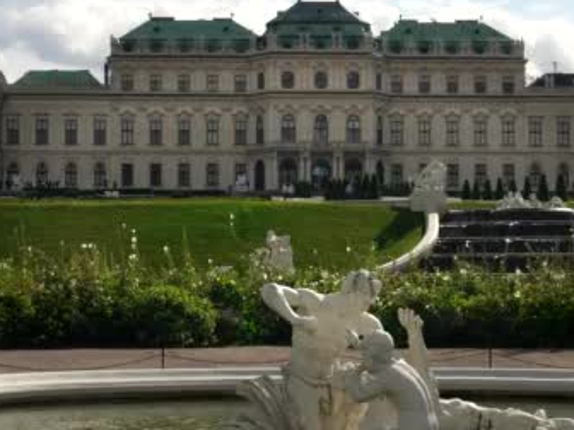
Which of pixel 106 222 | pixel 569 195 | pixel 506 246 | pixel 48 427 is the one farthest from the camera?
pixel 569 195

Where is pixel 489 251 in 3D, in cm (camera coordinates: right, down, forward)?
(614, 111, 4427)

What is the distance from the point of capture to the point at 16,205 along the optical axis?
185 feet

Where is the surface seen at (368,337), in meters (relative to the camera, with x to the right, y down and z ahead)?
(0.75, 1.13, 13.53)

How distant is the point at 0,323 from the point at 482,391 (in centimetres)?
1061

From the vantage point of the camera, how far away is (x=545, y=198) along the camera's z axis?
63.7 m

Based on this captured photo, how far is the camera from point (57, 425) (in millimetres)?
19016

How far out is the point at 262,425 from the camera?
14.1 metres

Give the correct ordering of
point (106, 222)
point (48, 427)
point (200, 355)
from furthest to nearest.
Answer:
point (106, 222) → point (200, 355) → point (48, 427)

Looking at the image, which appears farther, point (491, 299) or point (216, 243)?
point (216, 243)

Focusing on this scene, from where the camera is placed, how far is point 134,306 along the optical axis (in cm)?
2848

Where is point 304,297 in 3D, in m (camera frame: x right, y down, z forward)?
(0.18, 0.82, 14.44)

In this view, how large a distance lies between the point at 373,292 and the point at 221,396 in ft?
25.3

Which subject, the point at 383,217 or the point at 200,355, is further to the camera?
the point at 383,217

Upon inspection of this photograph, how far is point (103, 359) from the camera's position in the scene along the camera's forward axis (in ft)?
85.3

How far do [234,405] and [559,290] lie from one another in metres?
10.0

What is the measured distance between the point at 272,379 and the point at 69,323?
47.4 feet

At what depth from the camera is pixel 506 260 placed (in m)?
40.9

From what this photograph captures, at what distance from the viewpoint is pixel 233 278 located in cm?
3059

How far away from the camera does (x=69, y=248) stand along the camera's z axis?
47616 millimetres

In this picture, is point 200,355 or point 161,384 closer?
point 161,384

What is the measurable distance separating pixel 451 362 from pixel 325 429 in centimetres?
1151

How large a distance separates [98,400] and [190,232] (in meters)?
29.2
